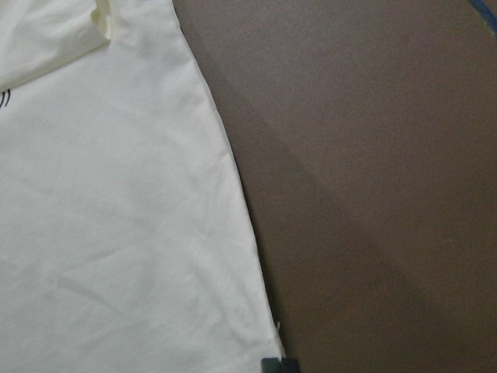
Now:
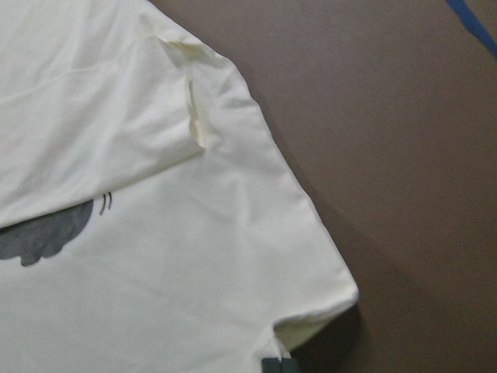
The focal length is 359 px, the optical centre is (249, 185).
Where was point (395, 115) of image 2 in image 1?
[349, 55]
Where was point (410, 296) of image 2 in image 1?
[370, 254]
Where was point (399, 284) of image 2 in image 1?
[358, 242]
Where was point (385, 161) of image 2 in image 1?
[339, 106]
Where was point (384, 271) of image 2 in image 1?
[341, 228]
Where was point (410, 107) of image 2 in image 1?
[364, 46]
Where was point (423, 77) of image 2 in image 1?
[378, 12]
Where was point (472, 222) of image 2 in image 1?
[436, 167]
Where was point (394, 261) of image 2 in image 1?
[352, 216]
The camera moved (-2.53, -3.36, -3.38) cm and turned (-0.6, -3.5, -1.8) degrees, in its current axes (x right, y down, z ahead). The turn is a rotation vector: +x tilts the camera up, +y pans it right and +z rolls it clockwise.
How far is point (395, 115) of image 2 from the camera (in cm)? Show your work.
Same point in image 1: (349, 55)
Lens distortion: small
Corrected for the turn = (349, 55) rotated by (0.6, 3.5, 1.8) degrees = (378, 52)
Shift in y = 52 - 115 = -63 px
Pixels from centre = 52 - 185 = -133 px
Depth = (focal length * move down - pixels from centre * move ahead) / shift = (359 * (-3.36) - (-133) * (-3.38)) / (-63) = (-1206.24 - 449.54) / (-63) = -1655.78 / (-63) = 26.3 cm
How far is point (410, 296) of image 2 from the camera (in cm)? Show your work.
Same point in image 1: (370, 254)
Lens distortion: small
Corrected for the turn = (370, 254) rotated by (0.6, 3.5, 1.8) degrees = (392, 256)
Shift in y = 256 - 296 = -40 px
Pixels from centre = 256 - 185 = 71 px
Depth = (focal length * move down - pixels from centre * move ahead) / shift = (359 * (-3.36) - 71 * (-3.38)) / (-40) = (-1206.24 - (-239.98)) / (-40) = -966.26 / (-40) = 24.2 cm
